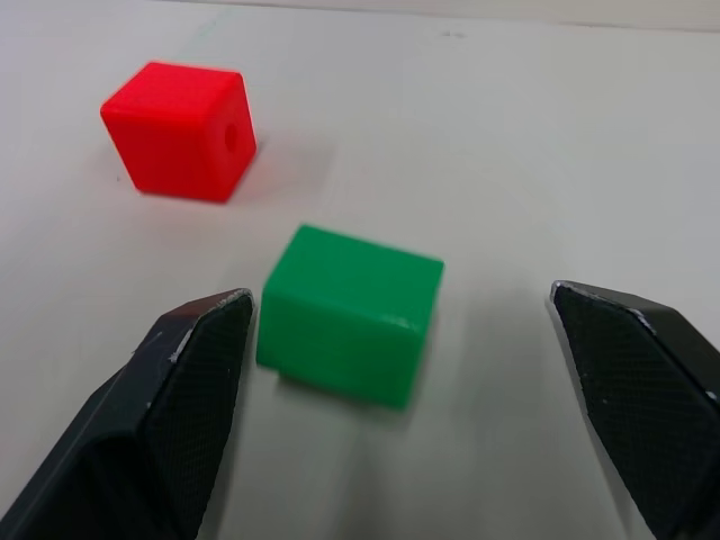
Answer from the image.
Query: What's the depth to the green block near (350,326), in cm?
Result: about 8.0 centimeters
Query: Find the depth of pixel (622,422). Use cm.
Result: about 7.3 centimeters
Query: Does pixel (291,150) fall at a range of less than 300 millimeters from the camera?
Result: yep
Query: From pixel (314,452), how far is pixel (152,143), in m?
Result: about 0.090 meters
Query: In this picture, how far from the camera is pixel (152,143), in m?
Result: about 0.118 meters
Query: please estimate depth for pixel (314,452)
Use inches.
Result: about 3.4 inches
